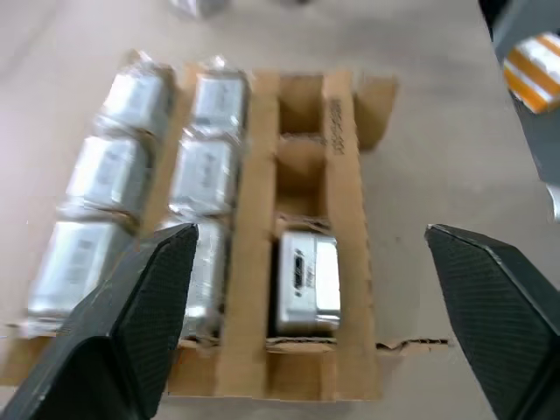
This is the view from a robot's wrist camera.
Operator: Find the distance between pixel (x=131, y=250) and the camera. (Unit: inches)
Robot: approx. 3.0in
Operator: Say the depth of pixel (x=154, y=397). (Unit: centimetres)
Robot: approx. 7.0cm
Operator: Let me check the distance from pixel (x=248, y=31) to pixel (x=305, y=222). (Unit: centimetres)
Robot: approx. 20.2cm
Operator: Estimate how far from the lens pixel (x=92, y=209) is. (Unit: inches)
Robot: approx. 5.7in
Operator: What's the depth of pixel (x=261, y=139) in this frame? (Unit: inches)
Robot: approx. 6.8in
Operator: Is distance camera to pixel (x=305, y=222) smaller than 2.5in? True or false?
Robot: false
